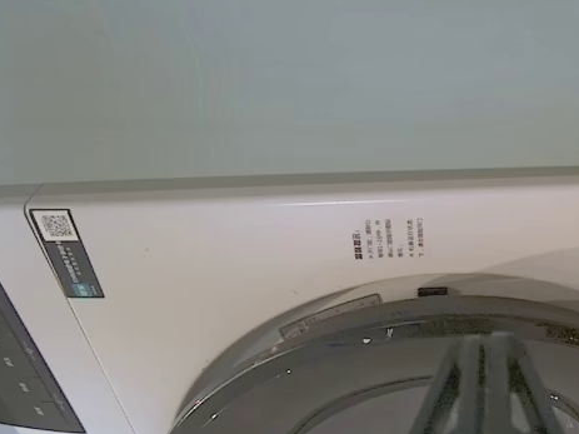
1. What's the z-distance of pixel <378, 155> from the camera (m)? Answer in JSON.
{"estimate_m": 0.354}
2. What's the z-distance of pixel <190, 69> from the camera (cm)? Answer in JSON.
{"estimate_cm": 34.7}
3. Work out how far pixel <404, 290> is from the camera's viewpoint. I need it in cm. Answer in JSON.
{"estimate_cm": 40.3}
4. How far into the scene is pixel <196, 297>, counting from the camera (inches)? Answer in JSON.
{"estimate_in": 16.7}
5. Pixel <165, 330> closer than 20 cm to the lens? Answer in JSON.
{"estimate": false}
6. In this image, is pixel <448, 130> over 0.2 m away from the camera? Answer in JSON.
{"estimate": true}
